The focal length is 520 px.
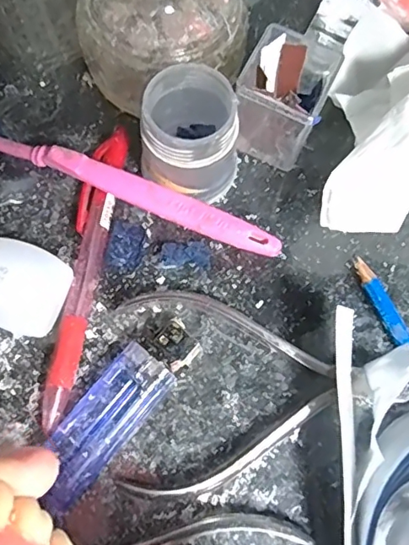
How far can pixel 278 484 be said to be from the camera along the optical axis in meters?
0.21

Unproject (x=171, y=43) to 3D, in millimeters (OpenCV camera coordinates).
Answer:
(-14, -94, 212)

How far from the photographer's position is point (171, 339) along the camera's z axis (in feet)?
0.69

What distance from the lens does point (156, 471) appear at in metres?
0.21

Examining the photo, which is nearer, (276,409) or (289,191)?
(276,409)

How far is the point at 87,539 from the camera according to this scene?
7.87 inches

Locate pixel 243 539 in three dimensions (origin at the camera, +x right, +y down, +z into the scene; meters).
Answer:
(0.015, 0.103, 0.202)

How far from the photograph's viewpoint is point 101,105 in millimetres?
255

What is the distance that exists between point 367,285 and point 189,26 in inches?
5.21

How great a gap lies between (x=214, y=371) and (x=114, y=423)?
0.05m

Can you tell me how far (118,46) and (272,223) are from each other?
0.10 m

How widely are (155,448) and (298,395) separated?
0.205ft

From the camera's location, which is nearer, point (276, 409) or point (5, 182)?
point (276, 409)

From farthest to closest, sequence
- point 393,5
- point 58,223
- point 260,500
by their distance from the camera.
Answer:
1. point 393,5
2. point 58,223
3. point 260,500

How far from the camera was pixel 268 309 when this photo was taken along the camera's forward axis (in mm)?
228

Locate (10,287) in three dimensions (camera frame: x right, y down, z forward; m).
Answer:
(-0.080, 0.006, 0.212)

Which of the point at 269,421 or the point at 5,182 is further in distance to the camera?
the point at 5,182

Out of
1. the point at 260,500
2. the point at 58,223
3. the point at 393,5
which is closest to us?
the point at 260,500

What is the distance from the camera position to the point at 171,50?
212mm

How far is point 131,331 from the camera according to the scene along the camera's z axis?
0.735ft

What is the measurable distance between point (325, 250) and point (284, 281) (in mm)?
24

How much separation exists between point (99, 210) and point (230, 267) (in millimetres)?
64

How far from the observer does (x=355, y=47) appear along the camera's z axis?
10.04 inches
